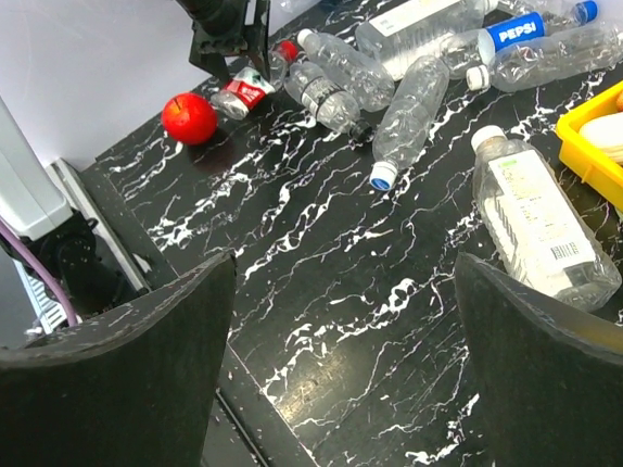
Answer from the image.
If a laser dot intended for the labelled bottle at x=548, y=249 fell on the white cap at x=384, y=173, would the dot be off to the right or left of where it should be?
Left.

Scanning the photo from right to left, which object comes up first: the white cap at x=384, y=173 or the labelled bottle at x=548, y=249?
The labelled bottle.

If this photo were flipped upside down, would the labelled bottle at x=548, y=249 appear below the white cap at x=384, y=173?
No.

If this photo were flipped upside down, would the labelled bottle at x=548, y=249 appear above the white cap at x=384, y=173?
Yes.

